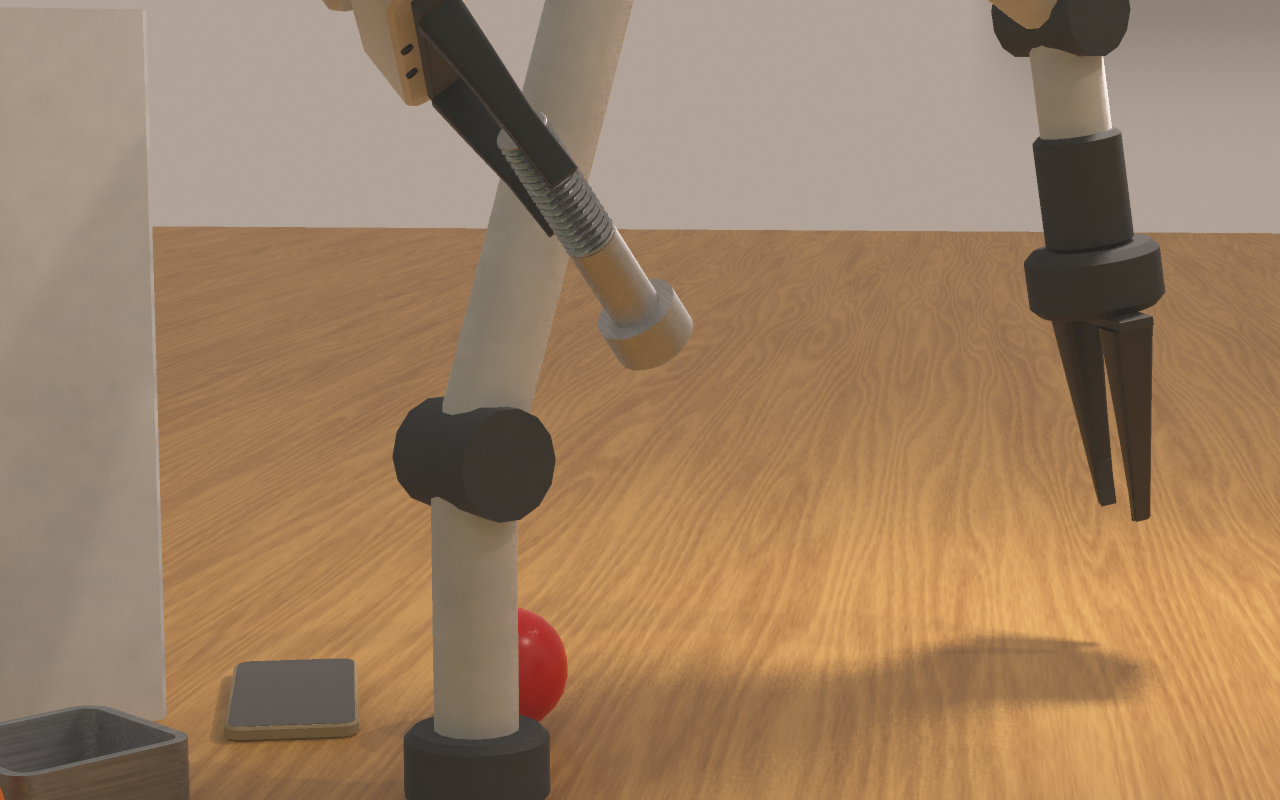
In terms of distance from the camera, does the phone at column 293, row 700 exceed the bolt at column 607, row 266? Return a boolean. true
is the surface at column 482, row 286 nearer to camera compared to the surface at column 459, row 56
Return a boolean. false
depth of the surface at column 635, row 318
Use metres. approximately 0.858 m
